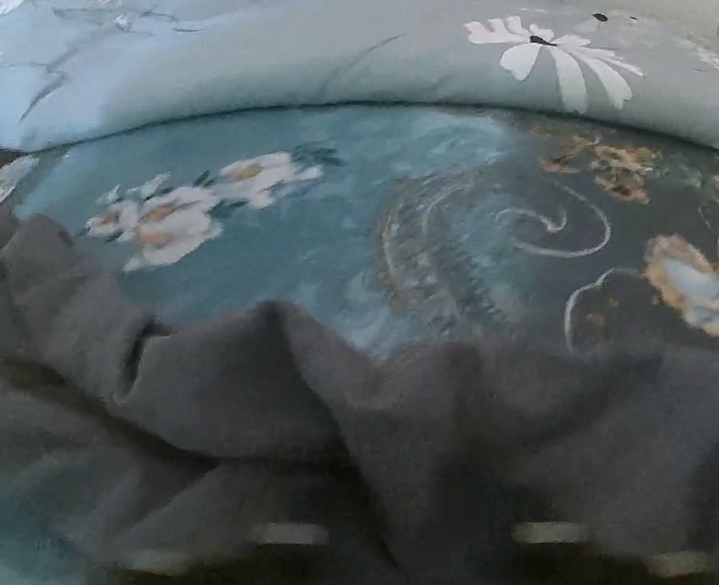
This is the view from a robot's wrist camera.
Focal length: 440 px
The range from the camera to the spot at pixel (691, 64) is 39.5 centimeters.
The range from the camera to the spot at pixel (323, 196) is 30.2 centimeters.
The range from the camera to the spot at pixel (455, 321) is 20.7 centimeters.
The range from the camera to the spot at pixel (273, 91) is 41.9 centimeters.
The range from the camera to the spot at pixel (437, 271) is 23.4 centimeters.
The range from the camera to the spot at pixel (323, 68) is 40.1 centimeters.
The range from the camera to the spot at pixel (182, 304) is 24.7 centimeters.
